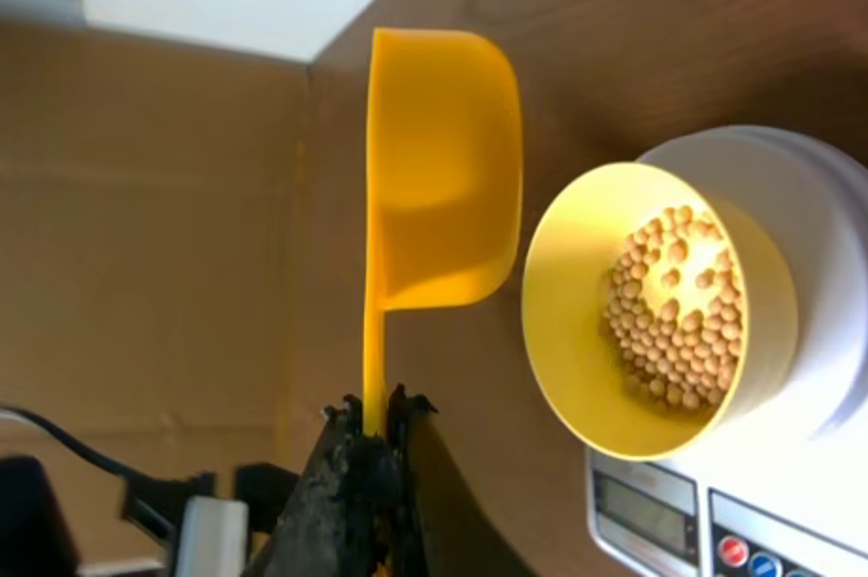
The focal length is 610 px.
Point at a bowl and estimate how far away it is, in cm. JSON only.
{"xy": [623, 193], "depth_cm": 26.4}
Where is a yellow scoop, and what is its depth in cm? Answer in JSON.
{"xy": [444, 117], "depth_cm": 10.9}
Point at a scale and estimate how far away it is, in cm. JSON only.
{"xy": [795, 494], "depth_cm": 23.5}
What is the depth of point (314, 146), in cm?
95.2
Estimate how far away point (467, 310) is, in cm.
50.9
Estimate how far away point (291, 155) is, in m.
1.015
